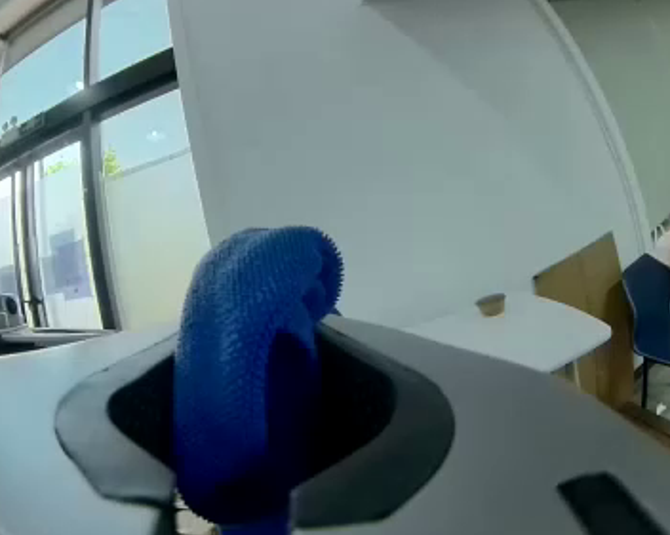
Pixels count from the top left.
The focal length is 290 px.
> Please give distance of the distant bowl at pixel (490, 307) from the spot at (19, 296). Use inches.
118.7 inches
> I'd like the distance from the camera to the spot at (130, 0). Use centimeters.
130.9 centimeters
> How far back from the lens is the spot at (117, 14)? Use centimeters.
132.0 centimeters
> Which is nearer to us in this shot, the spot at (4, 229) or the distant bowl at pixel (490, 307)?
The distant bowl at pixel (490, 307)
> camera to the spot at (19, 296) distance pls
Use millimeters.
1514 millimeters
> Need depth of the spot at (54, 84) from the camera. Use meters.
1.359 meters
